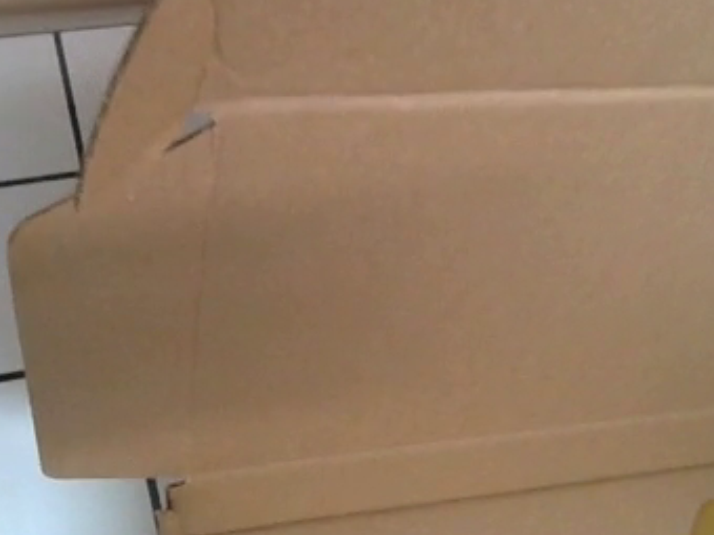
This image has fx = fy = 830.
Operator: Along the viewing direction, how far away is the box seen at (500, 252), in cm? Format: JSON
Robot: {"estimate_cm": 22.8}
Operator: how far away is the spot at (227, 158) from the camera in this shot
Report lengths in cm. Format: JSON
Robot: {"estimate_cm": 17.4}
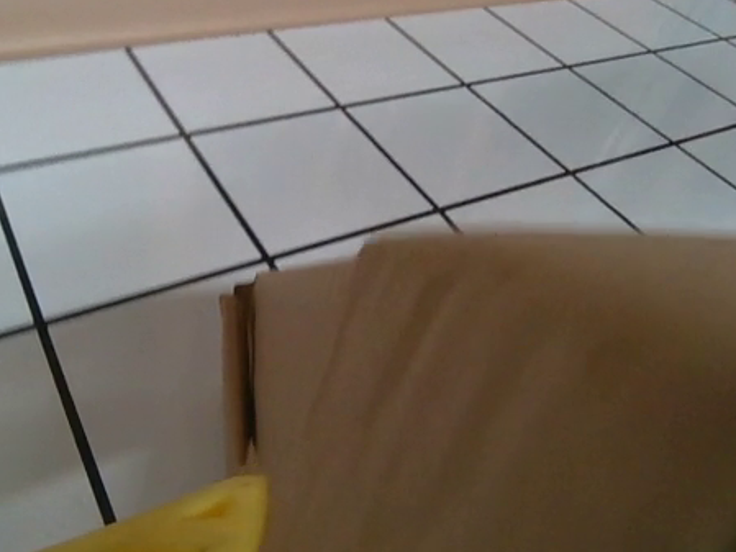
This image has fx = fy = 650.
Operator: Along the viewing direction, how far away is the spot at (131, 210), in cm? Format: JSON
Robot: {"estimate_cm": 29.5}
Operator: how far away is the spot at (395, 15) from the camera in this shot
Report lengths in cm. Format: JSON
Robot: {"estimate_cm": 50.4}
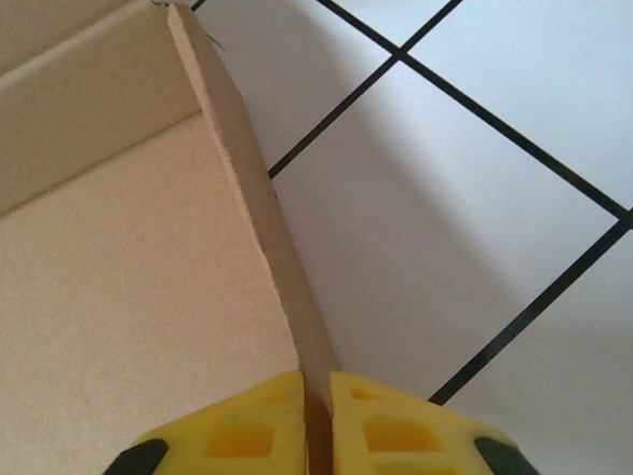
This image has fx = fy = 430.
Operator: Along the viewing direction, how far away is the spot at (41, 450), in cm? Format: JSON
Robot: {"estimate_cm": 15.9}
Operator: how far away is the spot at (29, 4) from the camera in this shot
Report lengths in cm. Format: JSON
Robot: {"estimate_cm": 12.3}
